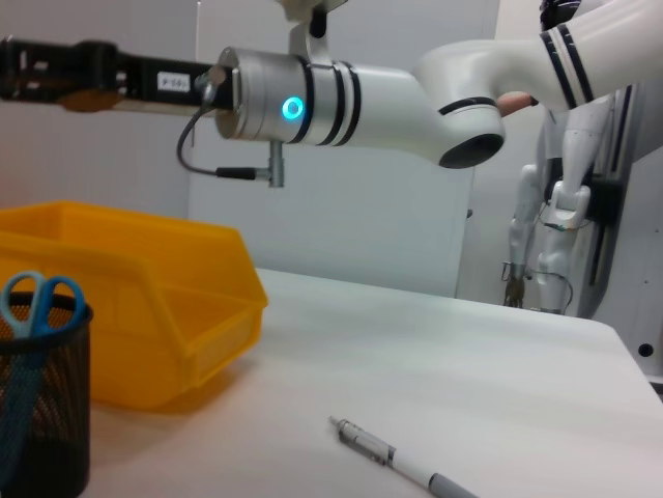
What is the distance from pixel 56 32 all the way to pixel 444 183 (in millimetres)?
499

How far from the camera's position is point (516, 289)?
7.956ft

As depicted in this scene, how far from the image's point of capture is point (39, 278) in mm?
370

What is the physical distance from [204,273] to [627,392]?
406mm

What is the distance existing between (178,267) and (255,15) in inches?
17.56

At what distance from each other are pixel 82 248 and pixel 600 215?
1.820 meters

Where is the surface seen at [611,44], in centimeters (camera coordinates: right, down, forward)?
(23.6, -17.1, 52.4)

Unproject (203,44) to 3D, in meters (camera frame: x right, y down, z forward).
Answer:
(-0.168, -0.288, 0.882)

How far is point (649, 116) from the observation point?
6.125ft

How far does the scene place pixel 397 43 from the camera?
2.722 ft

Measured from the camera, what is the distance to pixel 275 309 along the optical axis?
735mm

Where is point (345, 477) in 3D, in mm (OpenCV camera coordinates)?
(14, 147, 411)

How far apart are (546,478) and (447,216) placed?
0.474 metres

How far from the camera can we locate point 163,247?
568 mm

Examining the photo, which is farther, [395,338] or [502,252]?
[502,252]

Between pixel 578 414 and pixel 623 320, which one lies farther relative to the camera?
pixel 623 320

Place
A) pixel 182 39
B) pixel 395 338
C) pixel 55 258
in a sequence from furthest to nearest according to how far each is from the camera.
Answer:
pixel 182 39
pixel 395 338
pixel 55 258

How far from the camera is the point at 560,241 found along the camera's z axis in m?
1.832

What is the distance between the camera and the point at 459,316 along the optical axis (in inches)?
30.44

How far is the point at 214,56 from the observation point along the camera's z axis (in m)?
0.882

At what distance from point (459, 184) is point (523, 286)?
1664 mm

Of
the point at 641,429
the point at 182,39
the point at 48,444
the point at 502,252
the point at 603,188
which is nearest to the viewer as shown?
the point at 48,444

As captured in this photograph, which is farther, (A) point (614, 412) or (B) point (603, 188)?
(B) point (603, 188)
